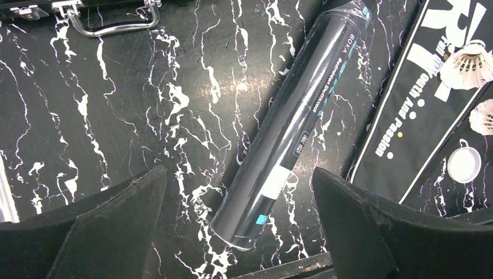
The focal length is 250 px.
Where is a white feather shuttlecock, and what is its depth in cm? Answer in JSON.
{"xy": [481, 113], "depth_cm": 44.6}
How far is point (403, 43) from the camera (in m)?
0.412
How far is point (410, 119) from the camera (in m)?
0.412
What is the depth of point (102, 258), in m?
0.083
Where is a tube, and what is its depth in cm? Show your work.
Location: (341, 23)
Edge pixels: (269, 109), (311, 131)
Size in the image = sqrt((311 - 269)^2 + (131 - 109)^2) = 47 px
Actual size: about 6.2 cm
Distance = focal length * actual size / size in the image = 250 * 6.2 / 47 = 33.0 cm
